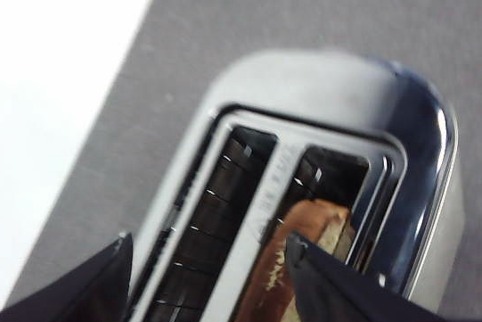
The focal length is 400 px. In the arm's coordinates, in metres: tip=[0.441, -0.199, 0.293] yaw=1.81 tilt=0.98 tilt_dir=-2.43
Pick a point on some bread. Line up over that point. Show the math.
Bread: pixel (276, 306)
Spot straight below the gripper: (278, 284)
Offset right in the image ≈ -0.003 m
Offset up in the image ≈ -0.008 m
Image right, in the arm's axes = (cos(yaw), sin(yaw)) = (cos(1.81), sin(1.81)) = (-0.237, 0.972)
Image up, in the arm's axes = (-sin(yaw), cos(yaw)) = (-0.972, -0.237)
Move = offset right × image right + offset up × image up = -0.003 × (-0.237, 0.972) + (-0.008) × (-0.972, -0.237) = (0.008, -0.001) m
New position = tip + move = (0.441, -0.199) + (0.008, -0.001) = (0.449, -0.200) m
Length of the move = √(0.008² + (-0.001)²) = 0.008 m
Already lined up (within 0.02 m)? 0.008 < 0.02, so yes
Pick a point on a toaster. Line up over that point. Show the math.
Toaster: pixel (417, 138)
Spot straight below the gripper: (278, 284)
Offset right in the image ≈ 0.056 m
Offset up in the image ≈ 0.072 m
Image right, in the arm's axes = (cos(yaw), sin(yaw)) = (cos(1.81), sin(1.81)) = (-0.237, 0.972)
Image up, in the arm's axes = (-sin(yaw), cos(yaw)) = (-0.972, -0.237)
Move = offset right × image right + offset up × image up = 0.056 × (-0.237, 0.972) + 0.072 × (-0.972, -0.237) = (-0.083, 0.037) m
New position = tip + move = (0.441, -0.199) + (-0.083, 0.037) = (0.358, -0.162) m
Length of the move = √((-0.083)² + 0.037²) = 0.091 m
Already lined up (within 0.02 m)? 0.091 ≥ 0.02, so no
